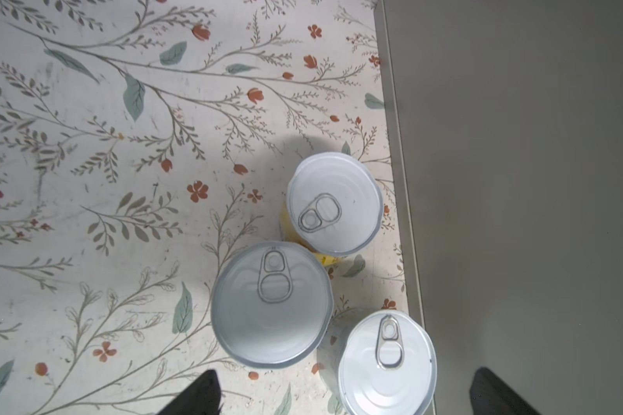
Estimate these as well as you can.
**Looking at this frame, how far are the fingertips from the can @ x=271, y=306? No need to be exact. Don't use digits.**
Nine centimetres

